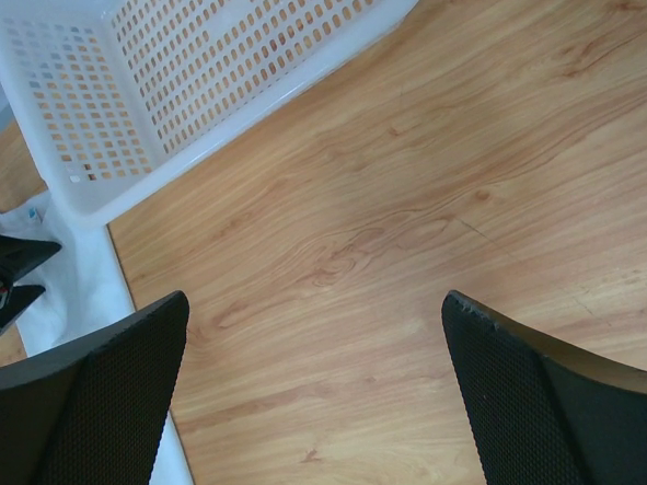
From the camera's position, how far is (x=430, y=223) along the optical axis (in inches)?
12.99

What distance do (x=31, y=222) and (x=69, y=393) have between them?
559 mm

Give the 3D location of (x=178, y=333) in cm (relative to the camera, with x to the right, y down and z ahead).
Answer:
(-4.8, 3.0, 14.0)

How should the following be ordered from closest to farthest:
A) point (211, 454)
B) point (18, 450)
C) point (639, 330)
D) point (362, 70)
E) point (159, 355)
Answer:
point (18, 450) < point (159, 355) < point (639, 330) < point (362, 70) < point (211, 454)

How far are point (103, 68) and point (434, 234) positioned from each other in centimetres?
35.9

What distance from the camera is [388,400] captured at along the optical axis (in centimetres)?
36.7

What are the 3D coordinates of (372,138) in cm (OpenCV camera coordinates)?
(3.9, -8.3, 33.9)

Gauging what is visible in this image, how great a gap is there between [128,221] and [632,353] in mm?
475

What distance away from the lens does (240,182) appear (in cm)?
39.8

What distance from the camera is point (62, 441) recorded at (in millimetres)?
77

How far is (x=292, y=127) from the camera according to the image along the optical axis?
0.37m

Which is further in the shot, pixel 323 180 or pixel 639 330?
pixel 323 180

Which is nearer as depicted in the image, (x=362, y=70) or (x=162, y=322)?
(x=162, y=322)

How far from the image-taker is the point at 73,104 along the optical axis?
1.264 ft

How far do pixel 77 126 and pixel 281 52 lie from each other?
0.20 m

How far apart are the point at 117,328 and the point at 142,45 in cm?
39.8

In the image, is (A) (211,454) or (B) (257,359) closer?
(B) (257,359)

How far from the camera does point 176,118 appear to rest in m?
0.41

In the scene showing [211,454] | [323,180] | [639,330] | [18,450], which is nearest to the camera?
[18,450]

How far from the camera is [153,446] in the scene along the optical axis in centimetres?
11.8

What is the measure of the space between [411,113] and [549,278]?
0.16m

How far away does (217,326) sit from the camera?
43.6 cm

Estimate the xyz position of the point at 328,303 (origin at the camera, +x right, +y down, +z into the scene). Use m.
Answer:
(0.005, 0.054, 0.377)
